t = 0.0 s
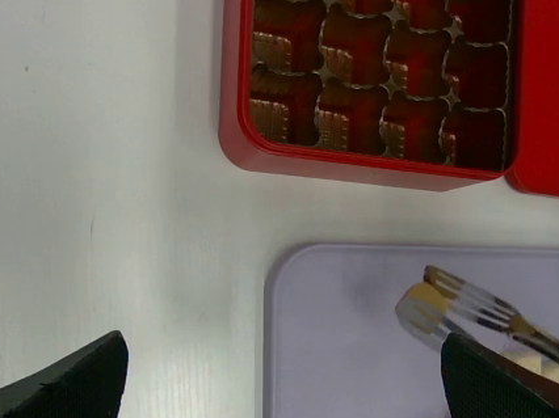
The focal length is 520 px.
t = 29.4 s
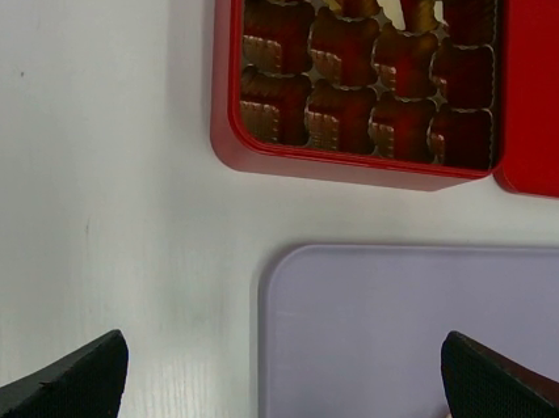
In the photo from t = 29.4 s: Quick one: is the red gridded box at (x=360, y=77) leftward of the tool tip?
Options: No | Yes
No

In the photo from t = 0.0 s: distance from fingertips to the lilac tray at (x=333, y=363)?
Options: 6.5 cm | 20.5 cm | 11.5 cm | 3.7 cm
20.5 cm

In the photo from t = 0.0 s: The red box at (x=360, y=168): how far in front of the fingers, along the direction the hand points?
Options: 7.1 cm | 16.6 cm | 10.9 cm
16.6 cm

